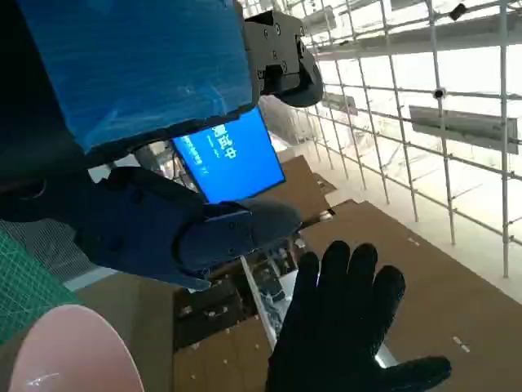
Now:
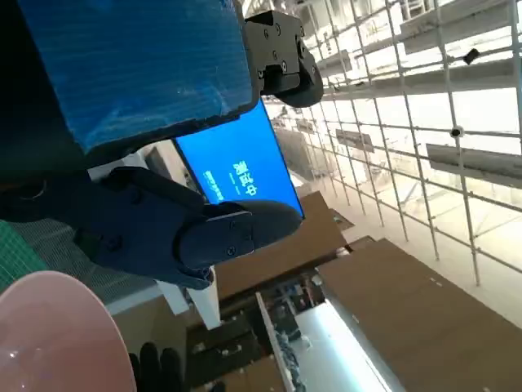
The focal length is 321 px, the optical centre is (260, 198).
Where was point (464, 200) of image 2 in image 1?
[444, 162]
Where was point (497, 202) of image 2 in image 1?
[476, 164]
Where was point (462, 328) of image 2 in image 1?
[436, 284]
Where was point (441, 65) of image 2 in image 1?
[427, 22]
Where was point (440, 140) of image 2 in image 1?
[423, 102]
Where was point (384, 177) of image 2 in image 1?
[367, 141]
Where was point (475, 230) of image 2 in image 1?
[453, 192]
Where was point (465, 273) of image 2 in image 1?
[442, 233]
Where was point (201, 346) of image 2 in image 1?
[188, 309]
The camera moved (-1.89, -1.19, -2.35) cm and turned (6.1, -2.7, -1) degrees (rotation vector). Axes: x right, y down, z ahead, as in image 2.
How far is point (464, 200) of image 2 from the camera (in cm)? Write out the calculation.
Match in image 1: (444, 162)
Lens distortion: small
Corrected for the turn = (444, 162) rotated by (-6.1, 2.7, 1) degrees = (464, 199)
Parallax in y = 199 - 200 = -1 px, too small to triangulate
Depth by eye: about 349.1 cm
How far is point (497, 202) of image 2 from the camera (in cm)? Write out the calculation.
Match in image 1: (476, 164)
Lens distortion: small
Corrected for the turn = (476, 164) rotated by (-6.1, 2.7, 1) degrees = (498, 202)
Parallax in x = 498 - 497 = 1 px, too small to triangulate
Depth by eye: about 312.0 cm
